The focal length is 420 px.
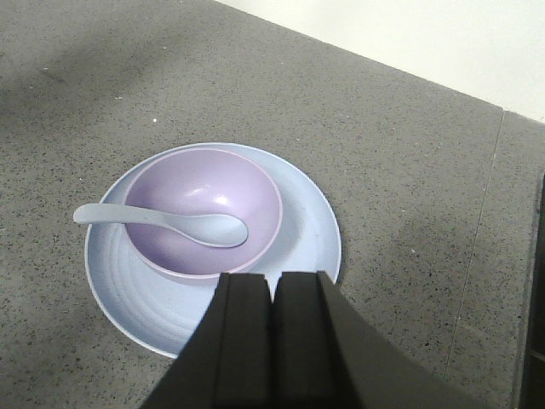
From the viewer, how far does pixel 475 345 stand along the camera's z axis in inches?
14.62

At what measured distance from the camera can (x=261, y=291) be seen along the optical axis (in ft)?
0.335

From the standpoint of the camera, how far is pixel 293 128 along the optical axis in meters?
0.518

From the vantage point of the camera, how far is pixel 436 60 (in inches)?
23.20

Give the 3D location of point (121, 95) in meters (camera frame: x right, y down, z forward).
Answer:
(-0.186, -0.117, 0.522)

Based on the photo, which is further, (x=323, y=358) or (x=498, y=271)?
(x=498, y=271)

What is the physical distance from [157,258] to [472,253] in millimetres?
308

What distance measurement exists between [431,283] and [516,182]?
0.634ft

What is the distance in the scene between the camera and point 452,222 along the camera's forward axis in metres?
0.453

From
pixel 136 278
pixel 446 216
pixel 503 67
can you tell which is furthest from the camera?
pixel 503 67

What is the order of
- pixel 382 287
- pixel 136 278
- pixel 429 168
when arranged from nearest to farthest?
pixel 136 278 < pixel 382 287 < pixel 429 168

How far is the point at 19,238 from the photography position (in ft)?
1.268

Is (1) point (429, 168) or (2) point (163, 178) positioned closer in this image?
(2) point (163, 178)

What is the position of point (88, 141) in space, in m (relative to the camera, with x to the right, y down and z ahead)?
(-0.202, -0.054, 0.469)

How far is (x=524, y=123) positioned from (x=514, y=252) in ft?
0.739

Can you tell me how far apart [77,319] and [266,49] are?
1.438ft

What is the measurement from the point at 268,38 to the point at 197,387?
0.625 m

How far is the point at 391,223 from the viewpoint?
1.452 ft

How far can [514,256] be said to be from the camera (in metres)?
0.437

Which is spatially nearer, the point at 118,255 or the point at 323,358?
the point at 323,358

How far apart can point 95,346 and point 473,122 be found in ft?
1.674

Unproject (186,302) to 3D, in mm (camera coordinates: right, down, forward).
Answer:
(-73, 95, 360)

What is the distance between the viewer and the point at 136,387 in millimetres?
321
